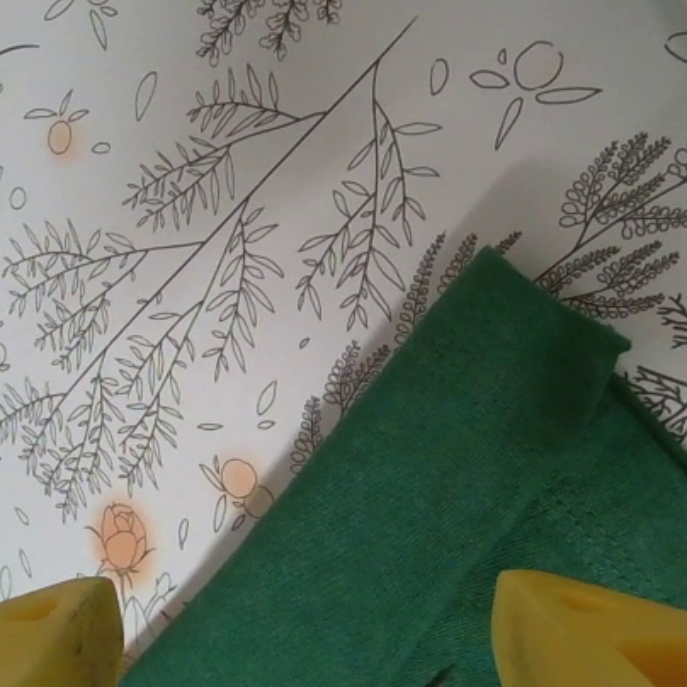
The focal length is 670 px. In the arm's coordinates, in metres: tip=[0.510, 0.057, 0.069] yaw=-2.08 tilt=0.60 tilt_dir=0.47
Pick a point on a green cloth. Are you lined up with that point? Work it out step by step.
Green cloth: pixel (495, 453)
Going straight down, the gripper lands at: (408, 512)
Error right in the picture ≈ 0.016 m
Error up in the picture ≈ 0.013 m
Picture right, in the arm's axes = (cos(yaw), sin(yaw)) = (cos(-2.08), sin(-2.08)) = (-0.487, -0.873)
Picture up, in the arm's axes = (-sin(yaw), cos(yaw)) = (0.873, -0.487)
Move = error right × picture right + error up × picture up = 0.016 × (-0.487, -0.873) + 0.013 × (0.873, -0.487) = (0.004, -0.020) m
Goal = tip + move = (0.510, 0.057) + (0.004, -0.020) = (0.514, 0.037) m
Distance to move = √(0.004² + (-0.020)²) = 0.02040 m
Lined up (within 0.02 m)? 0.02040 ≥ 0.02, so no
